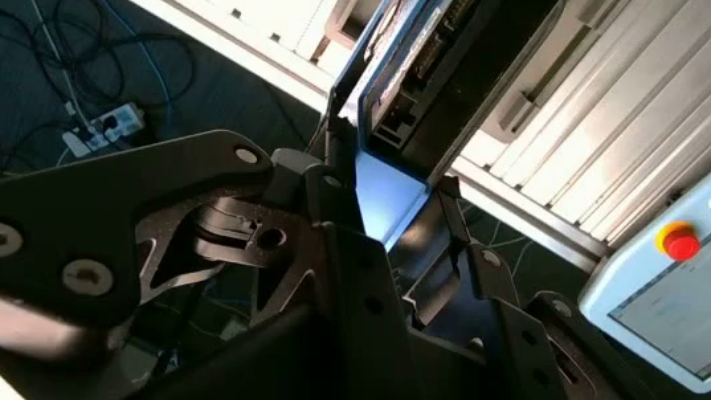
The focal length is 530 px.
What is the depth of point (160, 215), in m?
0.087
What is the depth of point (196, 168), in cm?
9.6
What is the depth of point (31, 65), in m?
1.352
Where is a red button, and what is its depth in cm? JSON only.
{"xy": [679, 243], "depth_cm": 48.7}
